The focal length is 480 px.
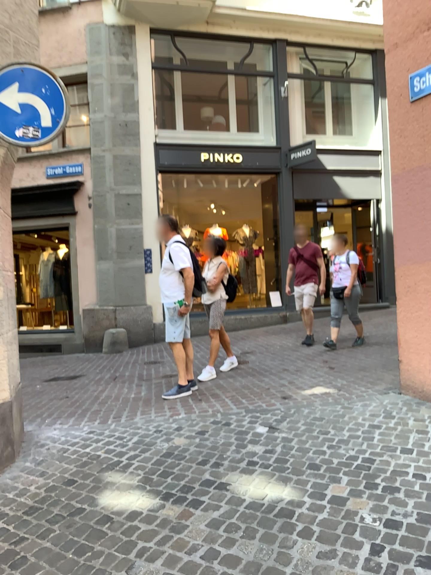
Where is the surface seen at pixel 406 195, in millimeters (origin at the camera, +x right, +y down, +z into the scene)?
(1533, -729, 3893)

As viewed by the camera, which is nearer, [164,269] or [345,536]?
[345,536]

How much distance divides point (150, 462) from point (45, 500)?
666 millimetres

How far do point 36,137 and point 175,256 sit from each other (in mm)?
1819

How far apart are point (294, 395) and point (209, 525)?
199cm

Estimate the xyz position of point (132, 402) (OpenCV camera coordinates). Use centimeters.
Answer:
(-78, 108, 447)

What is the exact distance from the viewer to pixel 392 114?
12.7 feet

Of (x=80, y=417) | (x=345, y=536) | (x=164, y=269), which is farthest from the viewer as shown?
(x=164, y=269)

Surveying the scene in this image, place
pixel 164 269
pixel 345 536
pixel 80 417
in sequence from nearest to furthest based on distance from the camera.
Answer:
pixel 345 536 < pixel 80 417 < pixel 164 269

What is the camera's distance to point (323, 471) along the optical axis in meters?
2.79

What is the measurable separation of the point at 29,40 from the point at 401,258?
3.43 metres

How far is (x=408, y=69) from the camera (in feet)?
12.4

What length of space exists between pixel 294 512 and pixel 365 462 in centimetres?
65

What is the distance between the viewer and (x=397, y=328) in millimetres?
4059

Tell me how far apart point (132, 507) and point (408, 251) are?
9.14 ft

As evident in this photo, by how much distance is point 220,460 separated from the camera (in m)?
3.06

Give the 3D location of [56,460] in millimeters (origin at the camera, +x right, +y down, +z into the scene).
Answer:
(-1096, 1194, 3299)

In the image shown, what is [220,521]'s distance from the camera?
7.95 feet

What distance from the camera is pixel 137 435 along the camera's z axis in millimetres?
3623

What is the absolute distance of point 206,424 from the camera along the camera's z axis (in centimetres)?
370

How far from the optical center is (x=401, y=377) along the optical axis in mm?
4039
